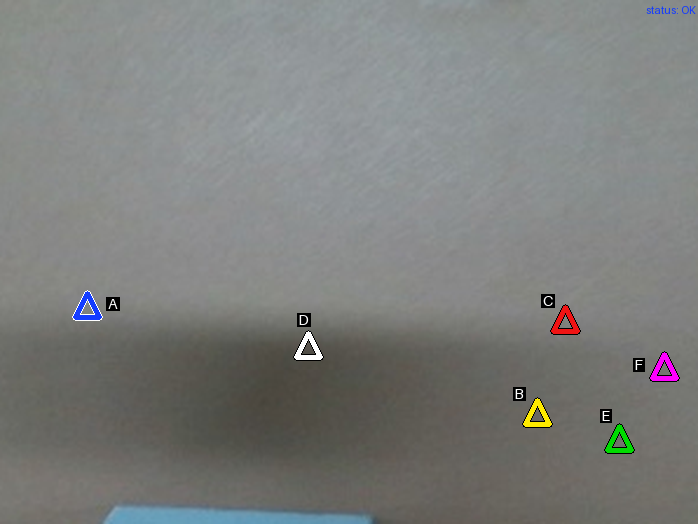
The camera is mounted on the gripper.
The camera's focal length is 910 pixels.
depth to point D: 205 millimeters
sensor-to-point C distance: 205 millimeters
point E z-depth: 207 millimeters
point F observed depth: 206 millimeters
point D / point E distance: 74 millimeters
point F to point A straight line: 130 millimeters
